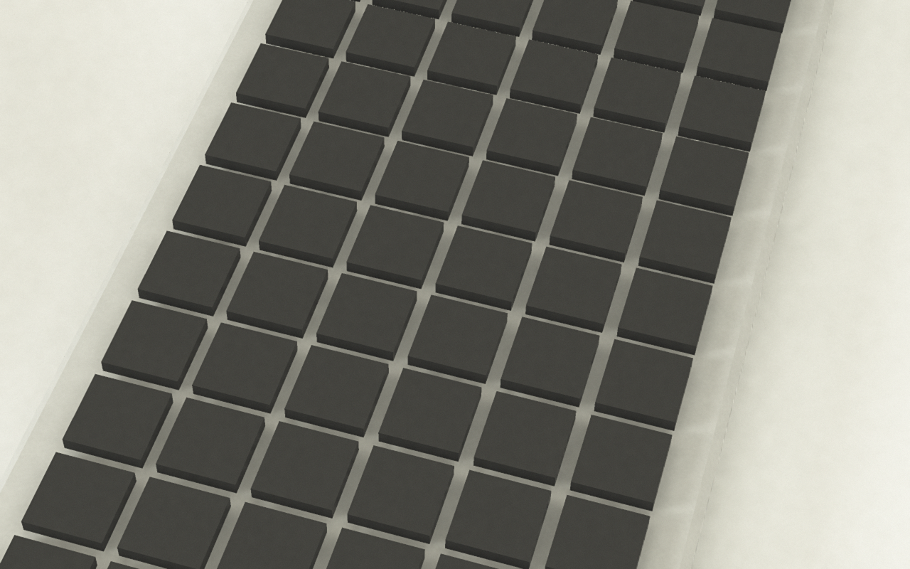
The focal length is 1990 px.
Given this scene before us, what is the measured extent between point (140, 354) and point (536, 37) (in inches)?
4.78

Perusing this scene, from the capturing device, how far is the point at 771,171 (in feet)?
1.404

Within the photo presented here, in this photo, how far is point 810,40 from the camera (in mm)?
453

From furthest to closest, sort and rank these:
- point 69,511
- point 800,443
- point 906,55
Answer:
point 906,55, point 800,443, point 69,511

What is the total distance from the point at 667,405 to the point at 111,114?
0.495ft

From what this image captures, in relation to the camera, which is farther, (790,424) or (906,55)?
(906,55)

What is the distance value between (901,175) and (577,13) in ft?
0.267

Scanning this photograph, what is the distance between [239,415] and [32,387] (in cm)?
5.1

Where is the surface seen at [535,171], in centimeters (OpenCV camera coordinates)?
(1.7, -2.4, 42.7)

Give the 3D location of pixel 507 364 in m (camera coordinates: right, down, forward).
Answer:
(0.010, 0.016, 0.391)

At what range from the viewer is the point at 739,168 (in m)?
0.424

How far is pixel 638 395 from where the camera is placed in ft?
1.271

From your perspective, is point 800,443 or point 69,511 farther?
point 800,443

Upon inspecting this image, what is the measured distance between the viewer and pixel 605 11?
0.453 meters

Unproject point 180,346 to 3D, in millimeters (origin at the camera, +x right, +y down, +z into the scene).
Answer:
(-54, 12, 393)

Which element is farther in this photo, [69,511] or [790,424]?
[790,424]

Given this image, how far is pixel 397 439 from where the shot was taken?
381mm

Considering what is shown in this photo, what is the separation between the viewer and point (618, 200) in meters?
0.418

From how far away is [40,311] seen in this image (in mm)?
419

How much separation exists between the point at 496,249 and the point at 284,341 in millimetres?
49

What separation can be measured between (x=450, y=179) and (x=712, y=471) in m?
0.086

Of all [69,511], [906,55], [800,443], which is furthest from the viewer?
[906,55]

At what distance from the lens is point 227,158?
42.4 centimetres
